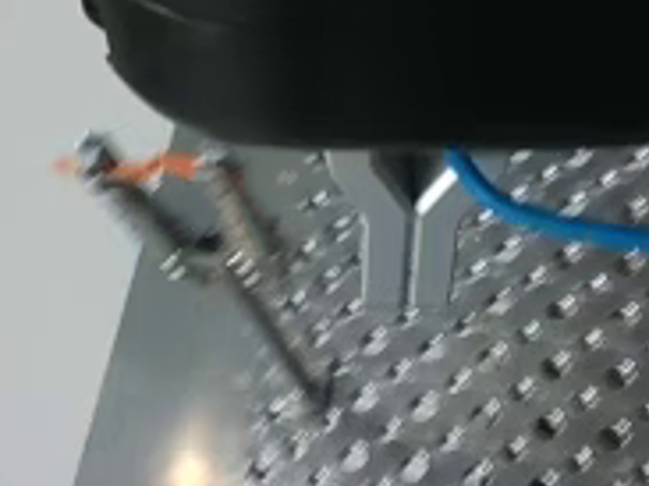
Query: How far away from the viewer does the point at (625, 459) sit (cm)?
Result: Maybe 33.5 centimetres.
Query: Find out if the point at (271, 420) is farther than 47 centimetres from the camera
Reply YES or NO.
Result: NO
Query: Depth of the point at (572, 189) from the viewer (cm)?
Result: Close to 37.5 centimetres.
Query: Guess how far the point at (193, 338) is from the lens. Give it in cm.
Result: Approximately 37.6 centimetres.
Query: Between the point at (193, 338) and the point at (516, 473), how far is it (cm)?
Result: Best guess: 11.9 centimetres.
